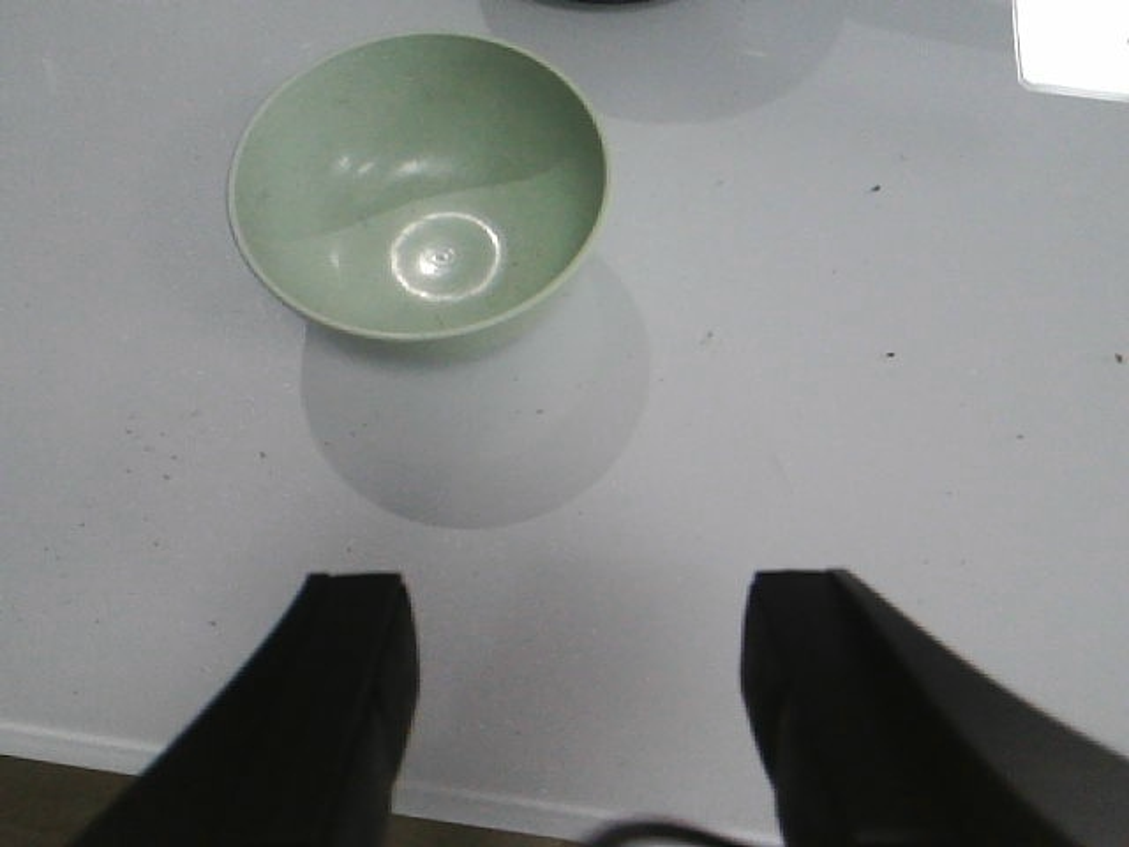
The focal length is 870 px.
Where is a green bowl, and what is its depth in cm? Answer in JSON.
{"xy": [417, 186], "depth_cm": 38.0}
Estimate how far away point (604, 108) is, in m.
0.397
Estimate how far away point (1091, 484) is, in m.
0.320
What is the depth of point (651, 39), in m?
0.414
